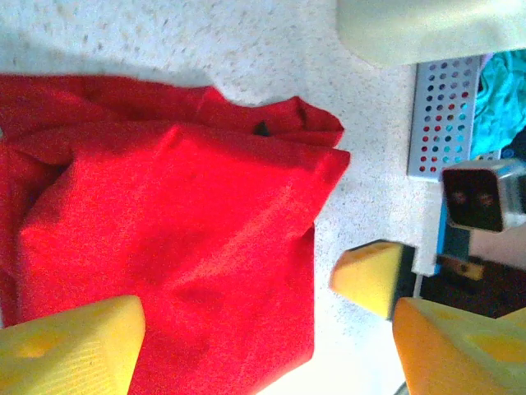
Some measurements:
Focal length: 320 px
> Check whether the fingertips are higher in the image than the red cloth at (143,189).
No
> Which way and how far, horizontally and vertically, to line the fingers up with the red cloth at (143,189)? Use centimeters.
5.9 centimetres left, 0.7 centimetres up
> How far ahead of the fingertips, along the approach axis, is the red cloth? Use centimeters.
Approximately 6.8 centimetres
